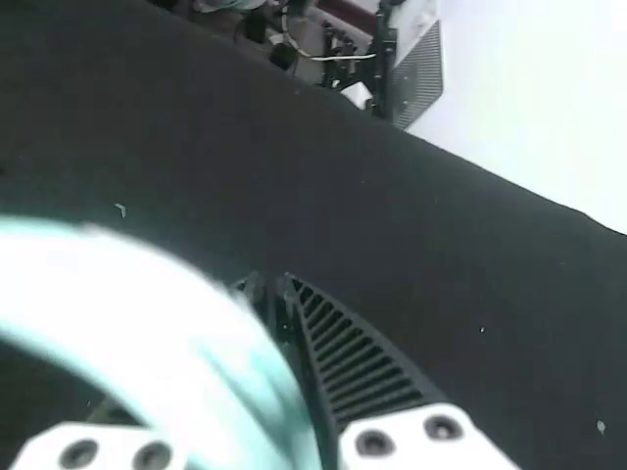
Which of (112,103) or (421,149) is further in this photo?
(421,149)

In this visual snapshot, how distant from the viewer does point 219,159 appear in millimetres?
297

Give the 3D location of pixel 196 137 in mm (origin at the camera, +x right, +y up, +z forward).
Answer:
(-74, 61, 297)

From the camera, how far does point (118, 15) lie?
312mm

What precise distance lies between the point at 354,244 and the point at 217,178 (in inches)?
4.10

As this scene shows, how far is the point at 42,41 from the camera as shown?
28.0cm

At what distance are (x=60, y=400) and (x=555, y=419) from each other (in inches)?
12.59

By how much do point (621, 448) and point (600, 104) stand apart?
1.426 feet

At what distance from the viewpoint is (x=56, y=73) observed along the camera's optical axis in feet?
0.905

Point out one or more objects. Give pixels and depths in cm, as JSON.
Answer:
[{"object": "white wall", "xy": [549, 88], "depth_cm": 65.0}]

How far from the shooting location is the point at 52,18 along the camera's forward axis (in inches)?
11.41

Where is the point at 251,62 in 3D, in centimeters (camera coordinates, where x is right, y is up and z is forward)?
(-4.4, 12.9, 34.4)

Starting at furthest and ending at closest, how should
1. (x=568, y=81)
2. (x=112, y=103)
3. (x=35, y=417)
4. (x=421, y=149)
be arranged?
(x=568, y=81) → (x=421, y=149) → (x=112, y=103) → (x=35, y=417)

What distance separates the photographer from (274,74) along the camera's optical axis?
0.348m

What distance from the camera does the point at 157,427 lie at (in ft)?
0.273

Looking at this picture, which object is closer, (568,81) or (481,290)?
(481,290)

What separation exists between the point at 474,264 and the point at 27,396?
30.2 centimetres

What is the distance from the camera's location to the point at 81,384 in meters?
0.215
